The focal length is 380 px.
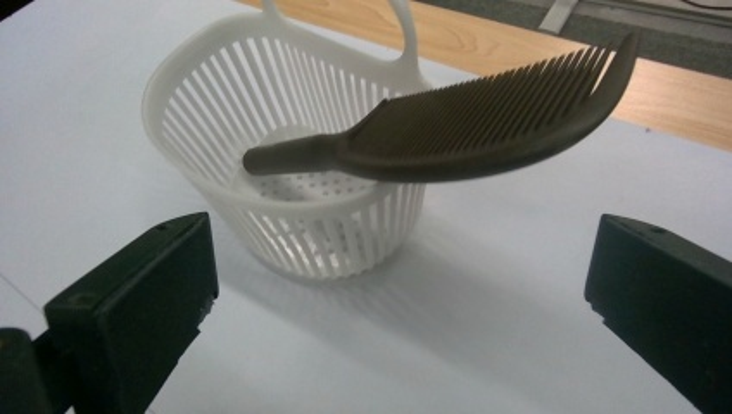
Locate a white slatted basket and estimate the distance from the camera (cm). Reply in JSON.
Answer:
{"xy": [306, 237], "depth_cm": 16.8}

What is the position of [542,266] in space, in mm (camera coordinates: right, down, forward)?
(100, 34, 210)

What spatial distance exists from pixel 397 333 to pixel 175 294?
14.5cm

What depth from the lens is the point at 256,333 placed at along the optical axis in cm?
20.6

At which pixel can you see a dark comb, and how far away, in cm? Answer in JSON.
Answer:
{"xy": [492, 130], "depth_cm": 10.5}

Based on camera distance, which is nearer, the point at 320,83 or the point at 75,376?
the point at 75,376

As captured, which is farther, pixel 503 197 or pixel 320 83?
pixel 503 197

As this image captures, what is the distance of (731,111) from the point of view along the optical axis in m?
0.275

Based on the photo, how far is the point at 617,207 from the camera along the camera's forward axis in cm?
22.3

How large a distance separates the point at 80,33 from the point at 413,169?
428 millimetres

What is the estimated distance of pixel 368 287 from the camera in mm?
213

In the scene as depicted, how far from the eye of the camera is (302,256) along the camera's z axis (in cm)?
18.5

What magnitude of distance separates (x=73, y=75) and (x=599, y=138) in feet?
1.443

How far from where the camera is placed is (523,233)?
22.1 cm

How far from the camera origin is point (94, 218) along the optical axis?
0.842 ft

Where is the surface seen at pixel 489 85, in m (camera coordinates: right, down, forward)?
(0.042, -0.041, 0.126)

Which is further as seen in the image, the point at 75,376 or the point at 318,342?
the point at 318,342

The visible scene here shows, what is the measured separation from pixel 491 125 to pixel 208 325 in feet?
0.609

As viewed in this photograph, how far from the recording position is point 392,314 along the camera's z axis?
0.670ft
